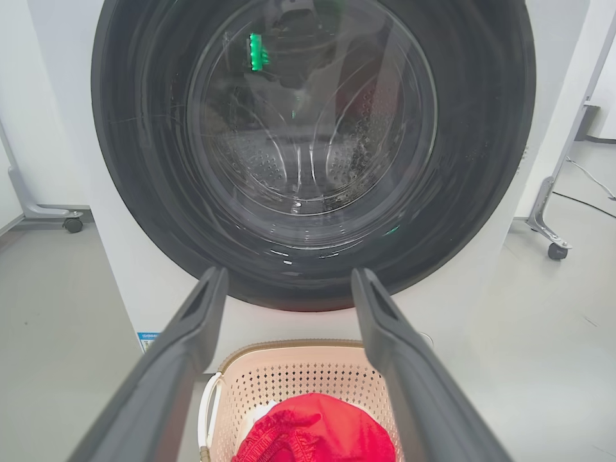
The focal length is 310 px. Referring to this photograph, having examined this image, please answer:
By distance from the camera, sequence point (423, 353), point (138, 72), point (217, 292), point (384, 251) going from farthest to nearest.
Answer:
point (384, 251) > point (138, 72) > point (217, 292) > point (423, 353)

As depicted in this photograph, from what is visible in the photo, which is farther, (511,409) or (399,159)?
(511,409)

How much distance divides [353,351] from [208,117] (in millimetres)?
392

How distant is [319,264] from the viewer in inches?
16.21

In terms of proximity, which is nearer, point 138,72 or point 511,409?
point 138,72

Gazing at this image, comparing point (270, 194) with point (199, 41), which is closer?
point (199, 41)

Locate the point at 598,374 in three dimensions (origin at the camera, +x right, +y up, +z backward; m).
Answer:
(0.590, -0.291, -0.623)

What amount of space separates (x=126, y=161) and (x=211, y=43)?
0.154 m

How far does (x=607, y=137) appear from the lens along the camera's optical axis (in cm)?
267.2

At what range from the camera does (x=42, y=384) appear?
532 mm

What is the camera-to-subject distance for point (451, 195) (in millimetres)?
371

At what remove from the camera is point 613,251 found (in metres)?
1.087

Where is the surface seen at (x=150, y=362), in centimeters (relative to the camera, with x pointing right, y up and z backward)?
(-3.6, -3.0, -6.8)

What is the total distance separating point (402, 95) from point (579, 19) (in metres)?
0.181

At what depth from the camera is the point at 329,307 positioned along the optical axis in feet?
1.421

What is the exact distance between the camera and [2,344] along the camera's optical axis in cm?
60.3

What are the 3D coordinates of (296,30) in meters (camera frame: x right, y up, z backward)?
(-0.012, 0.209, -0.336)

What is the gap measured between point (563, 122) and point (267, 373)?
42.51 inches

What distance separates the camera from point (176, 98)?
13.68 inches

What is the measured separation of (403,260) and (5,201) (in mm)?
1165

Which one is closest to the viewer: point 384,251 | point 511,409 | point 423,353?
point 423,353

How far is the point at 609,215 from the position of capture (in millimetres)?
1370

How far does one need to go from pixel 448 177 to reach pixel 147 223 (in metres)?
0.355
